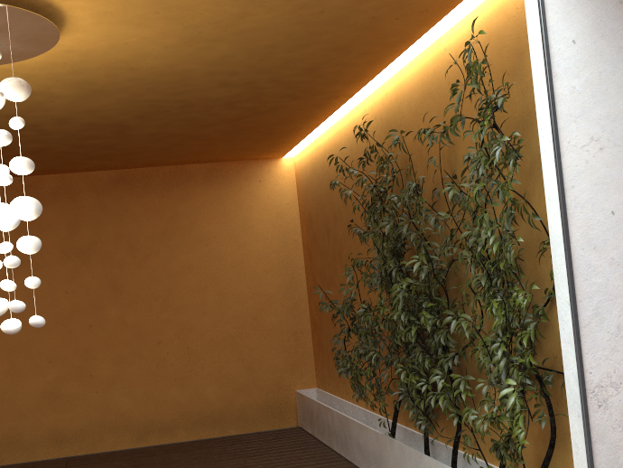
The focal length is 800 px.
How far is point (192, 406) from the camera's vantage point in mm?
8563

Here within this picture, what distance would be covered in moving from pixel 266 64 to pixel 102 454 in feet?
15.8

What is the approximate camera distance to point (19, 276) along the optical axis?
824 centimetres

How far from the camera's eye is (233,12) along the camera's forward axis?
4145 millimetres

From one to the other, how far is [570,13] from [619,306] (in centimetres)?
124

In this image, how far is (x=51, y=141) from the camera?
6743mm

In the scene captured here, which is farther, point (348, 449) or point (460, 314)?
point (348, 449)

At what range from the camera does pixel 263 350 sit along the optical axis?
8.80 meters

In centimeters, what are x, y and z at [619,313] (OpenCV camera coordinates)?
(128, 34, 342)

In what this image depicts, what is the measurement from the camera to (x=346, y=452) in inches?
275

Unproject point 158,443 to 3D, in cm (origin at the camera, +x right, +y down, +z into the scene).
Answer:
(-165, 225, 844)

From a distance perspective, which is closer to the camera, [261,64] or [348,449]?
[261,64]

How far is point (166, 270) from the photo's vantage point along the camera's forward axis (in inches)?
339

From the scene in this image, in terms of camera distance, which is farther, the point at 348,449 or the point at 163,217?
the point at 163,217

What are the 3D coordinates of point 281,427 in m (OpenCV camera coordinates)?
(-0.33, 2.14, 8.77)

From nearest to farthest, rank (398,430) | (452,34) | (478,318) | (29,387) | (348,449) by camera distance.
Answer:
1. (478,318)
2. (452,34)
3. (398,430)
4. (348,449)
5. (29,387)

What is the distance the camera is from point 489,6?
4.40 meters

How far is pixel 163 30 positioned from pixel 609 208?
2402 mm

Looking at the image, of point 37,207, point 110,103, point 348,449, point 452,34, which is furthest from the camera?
point 348,449

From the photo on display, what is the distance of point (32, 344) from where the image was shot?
822 cm

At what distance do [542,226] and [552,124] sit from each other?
2.54ft

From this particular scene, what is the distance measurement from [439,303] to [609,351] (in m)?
1.52

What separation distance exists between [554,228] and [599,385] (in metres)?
0.67
